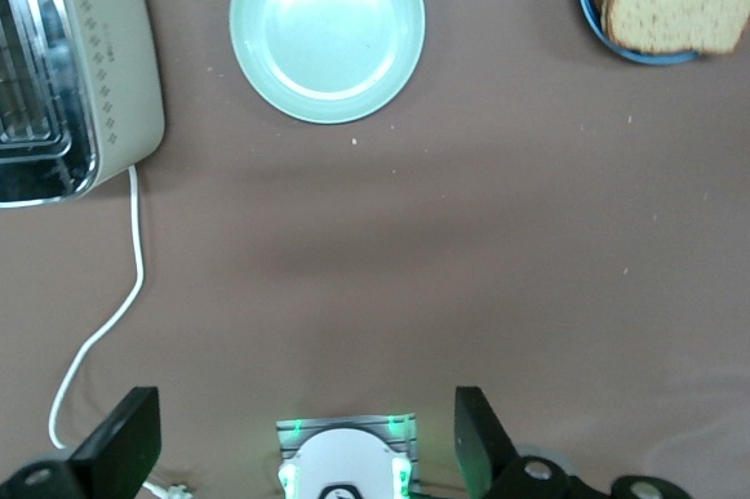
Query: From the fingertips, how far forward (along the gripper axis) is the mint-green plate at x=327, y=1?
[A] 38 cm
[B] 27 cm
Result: A
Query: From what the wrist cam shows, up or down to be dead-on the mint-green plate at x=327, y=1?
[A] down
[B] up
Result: B
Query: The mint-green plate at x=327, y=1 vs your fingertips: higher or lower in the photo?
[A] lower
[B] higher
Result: B
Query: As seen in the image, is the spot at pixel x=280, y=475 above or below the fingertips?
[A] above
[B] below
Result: B
